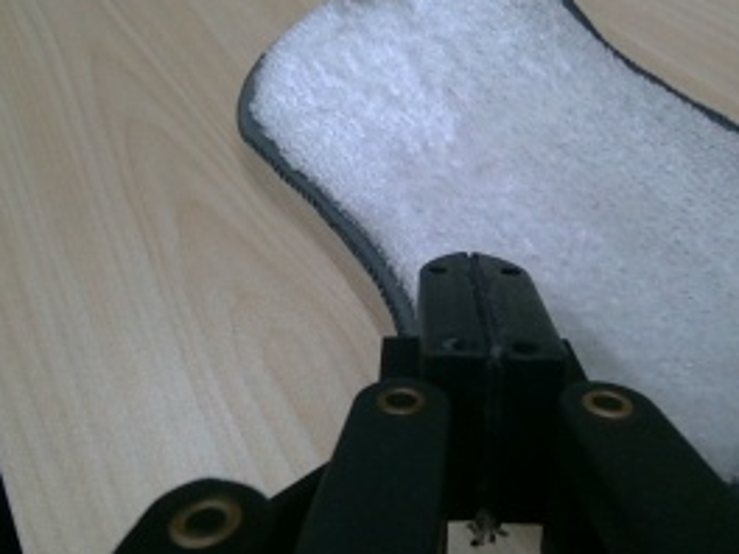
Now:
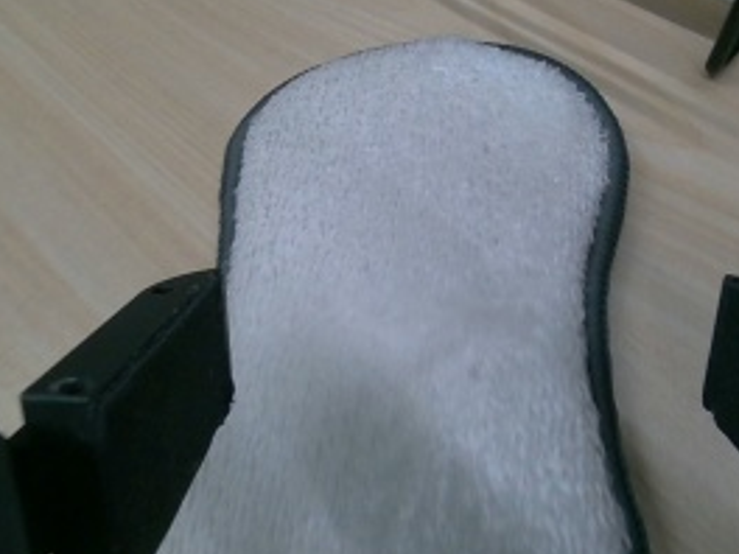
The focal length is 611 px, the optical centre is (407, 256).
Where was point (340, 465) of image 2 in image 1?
hidden
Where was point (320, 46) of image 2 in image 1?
[640, 24]
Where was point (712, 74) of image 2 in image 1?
out of view
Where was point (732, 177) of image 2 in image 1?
out of view
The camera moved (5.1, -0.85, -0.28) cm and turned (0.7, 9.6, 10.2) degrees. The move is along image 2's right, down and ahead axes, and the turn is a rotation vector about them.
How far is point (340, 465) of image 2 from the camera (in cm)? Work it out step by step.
In image 1: hidden, so can't triangulate
Estimated depth ~ 10.8 cm
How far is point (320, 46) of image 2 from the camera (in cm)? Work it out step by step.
In image 1: (640, 24)
Lens distortion: small
Corrected for the turn = (640, 24) rotated by (-0.7, -9.6, -10.2) degrees = (487, 15)
Parallax in x = 487 - 320 = 167 px
Pixels from centre = 487 - 407 = 80 px
Depth = (focal length * move right - pixels from centre * move ahead) / parallax = (611 * 5.1 - 80 * (-0.28)) / 167 = (3116.1 - (-22.4)) / 167 = 3138.5 / 167 = 18.8 cm
